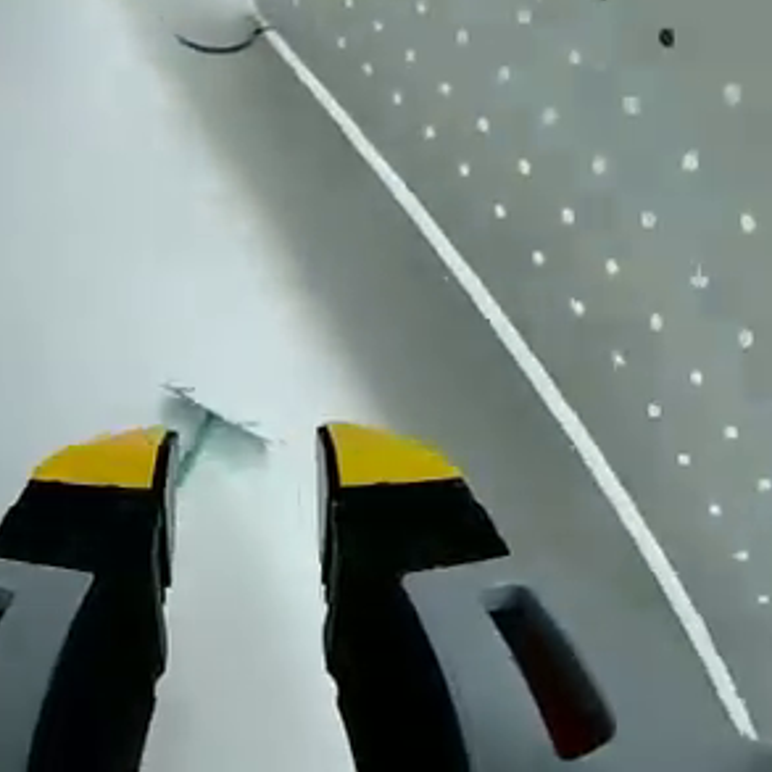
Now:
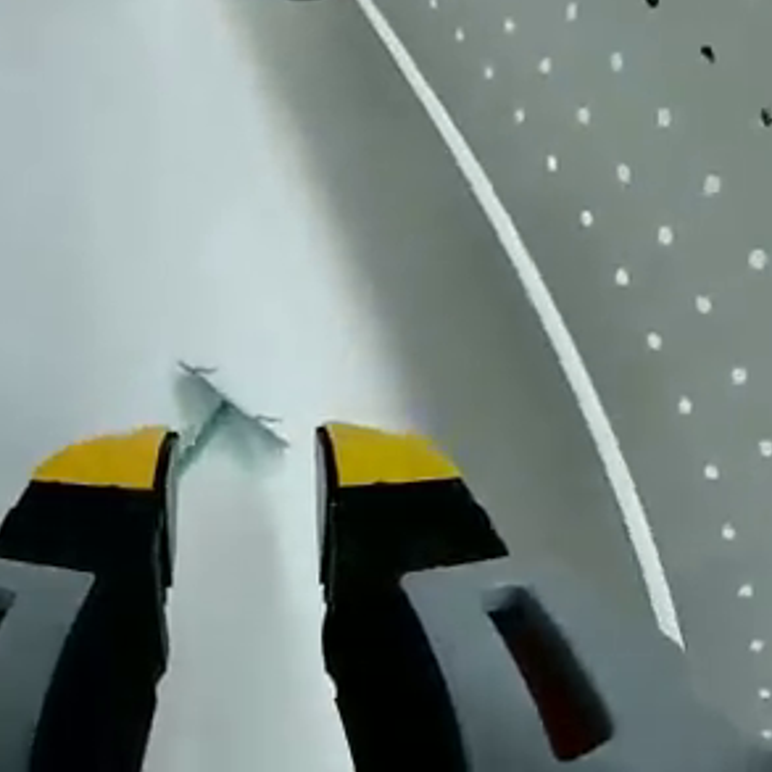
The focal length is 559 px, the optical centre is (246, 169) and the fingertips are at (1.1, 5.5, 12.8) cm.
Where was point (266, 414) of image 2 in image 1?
[252, 421]
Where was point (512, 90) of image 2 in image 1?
[420, 112]
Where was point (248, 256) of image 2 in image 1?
[209, 291]
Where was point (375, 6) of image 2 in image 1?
[292, 51]
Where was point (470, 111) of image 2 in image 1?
[388, 138]
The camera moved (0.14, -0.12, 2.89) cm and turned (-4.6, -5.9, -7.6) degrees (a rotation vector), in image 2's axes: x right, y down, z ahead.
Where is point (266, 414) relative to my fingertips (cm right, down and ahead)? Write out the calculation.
Same point in image 1: (252, 421)
Lens distortion: too large to triangulate
Estimated depth ≈ 17.5 cm
Right of the camera ≈ 0.7 cm
Down from the camera ≈ 8.2 cm
From the fingertips = (right, down, depth) - fingertips = (0.7, 8.2, 17.5) - (1.1, 5.5, 12.8) = (-0.4, 2.7, 4.7) cm
Between the fingers? no
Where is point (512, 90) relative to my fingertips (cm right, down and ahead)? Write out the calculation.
Same point in image 1: (420, 112)
Lens distortion: too large to triangulate
Estimated depth ≈ 20.7 cm
Right of the camera ≈ 10.8 cm
Down from the camera ≈ -3.2 cm
From the fingertips = (right, down, depth) - fingertips = (10.8, -3.2, 20.7) - (1.1, 5.5, 12.8) = (9.7, -8.7, 7.9) cm
Between the fingers? no
